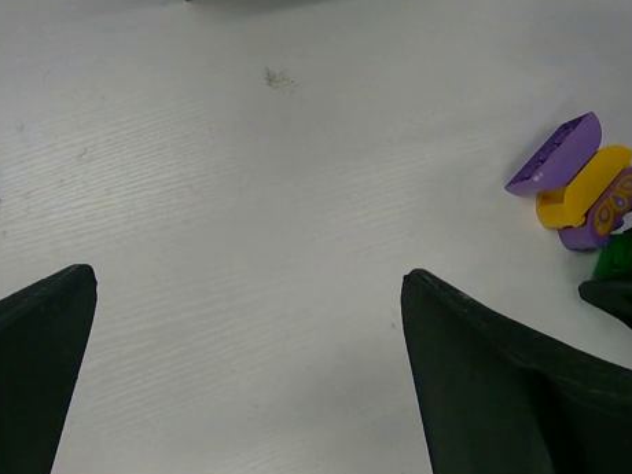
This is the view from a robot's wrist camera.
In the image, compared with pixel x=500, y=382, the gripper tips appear higher.
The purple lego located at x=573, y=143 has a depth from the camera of 34 centimeters.
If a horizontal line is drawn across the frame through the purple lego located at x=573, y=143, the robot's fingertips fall below it.
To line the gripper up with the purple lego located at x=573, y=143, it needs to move 20 centimeters right.
